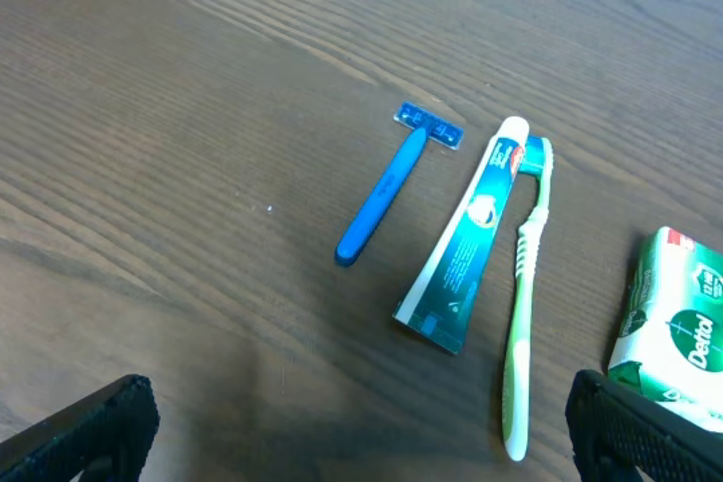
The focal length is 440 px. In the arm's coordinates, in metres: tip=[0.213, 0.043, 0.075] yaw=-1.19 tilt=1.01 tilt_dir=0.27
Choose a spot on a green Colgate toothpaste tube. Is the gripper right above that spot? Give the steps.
Green Colgate toothpaste tube: at (435, 308)
Going straight down, the gripper lands at: (309, 443)
Error right in the image ≈ 0.053 m
Error up in the image ≈ 0.057 m
Image right, in the arm's axes = (cos(yaw), sin(yaw)) = (cos(-1.19), sin(-1.19)) = (0.372, -0.928)
Image up, in the arm's axes = (-sin(yaw), cos(yaw)) = (0.928, 0.372)
Move = error right · image right + error up · image up = 0.053 · (0.372, -0.928) + 0.057 · (0.928, 0.372) = (0.073, -0.028) m
Target = tip + move = (0.213, 0.043) + (0.073, -0.028) = (0.286, 0.015) m
Length of the move = √(0.073² + (-0.028)²) = 0.078 m
Lined up (within 0.02 m)? 0.078 ≥ 0.02, so no
